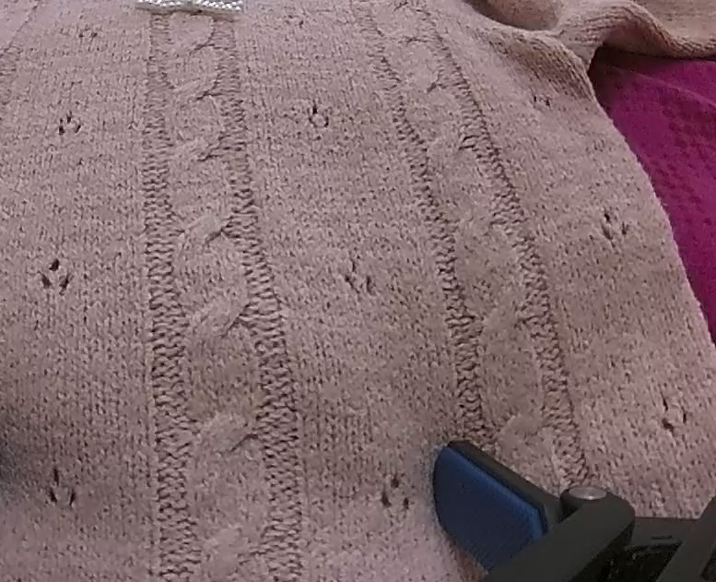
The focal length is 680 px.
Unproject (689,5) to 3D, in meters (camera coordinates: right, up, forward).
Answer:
(0.134, 0.106, 0.228)

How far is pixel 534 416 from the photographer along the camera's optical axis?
125mm

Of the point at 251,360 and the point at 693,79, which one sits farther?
the point at 693,79

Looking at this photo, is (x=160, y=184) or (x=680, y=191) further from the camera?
(x=680, y=191)

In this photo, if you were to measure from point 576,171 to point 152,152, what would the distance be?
3.88 inches

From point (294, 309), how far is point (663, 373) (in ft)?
0.242

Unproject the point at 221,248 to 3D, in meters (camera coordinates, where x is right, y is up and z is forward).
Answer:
(-0.027, 0.009, 0.137)

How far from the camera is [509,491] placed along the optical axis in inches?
3.82

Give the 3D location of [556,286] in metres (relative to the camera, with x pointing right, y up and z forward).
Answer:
(0.040, 0.001, 0.136)

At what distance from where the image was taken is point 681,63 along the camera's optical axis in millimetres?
211

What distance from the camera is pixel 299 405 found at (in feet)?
0.403

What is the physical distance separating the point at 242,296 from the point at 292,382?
2.0 cm

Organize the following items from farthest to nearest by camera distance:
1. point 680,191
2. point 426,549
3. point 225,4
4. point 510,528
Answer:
point 225,4 → point 680,191 → point 426,549 → point 510,528

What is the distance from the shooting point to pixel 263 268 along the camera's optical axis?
5.32 inches

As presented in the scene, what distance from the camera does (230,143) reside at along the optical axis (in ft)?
0.513

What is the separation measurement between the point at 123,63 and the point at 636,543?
16.7 centimetres

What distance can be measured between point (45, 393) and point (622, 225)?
12.2 centimetres

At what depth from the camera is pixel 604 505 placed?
8.4 cm

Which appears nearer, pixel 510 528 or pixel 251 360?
pixel 510 528

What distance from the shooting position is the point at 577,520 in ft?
0.267

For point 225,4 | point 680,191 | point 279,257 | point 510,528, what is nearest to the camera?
point 510,528

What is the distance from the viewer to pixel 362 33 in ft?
0.621

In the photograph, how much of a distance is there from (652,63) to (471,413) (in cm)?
14.9
